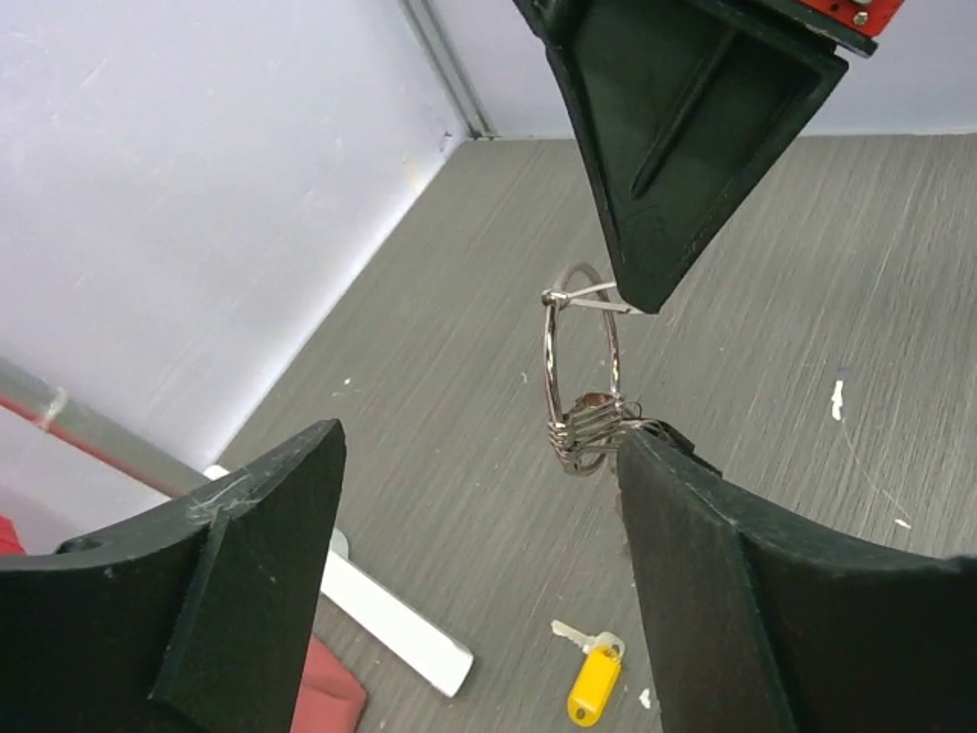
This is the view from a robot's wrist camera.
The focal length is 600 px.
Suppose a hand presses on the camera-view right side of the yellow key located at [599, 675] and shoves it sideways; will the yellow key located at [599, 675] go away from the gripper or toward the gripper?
Toward the gripper.
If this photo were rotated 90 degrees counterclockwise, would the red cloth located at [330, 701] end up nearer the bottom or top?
Bottom.
